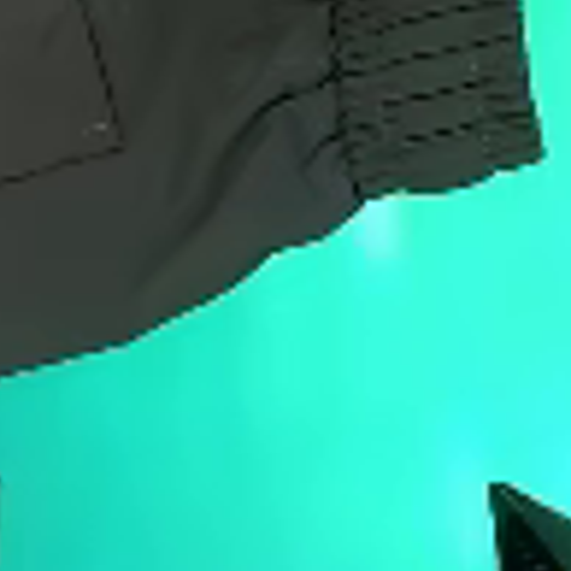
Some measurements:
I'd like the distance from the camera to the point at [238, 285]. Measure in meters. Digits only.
0.398
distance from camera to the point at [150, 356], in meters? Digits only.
0.408
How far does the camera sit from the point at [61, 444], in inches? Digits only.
16.5
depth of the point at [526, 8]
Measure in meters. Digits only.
0.370
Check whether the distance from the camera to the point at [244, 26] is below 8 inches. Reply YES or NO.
NO
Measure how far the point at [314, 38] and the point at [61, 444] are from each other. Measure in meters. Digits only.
0.147
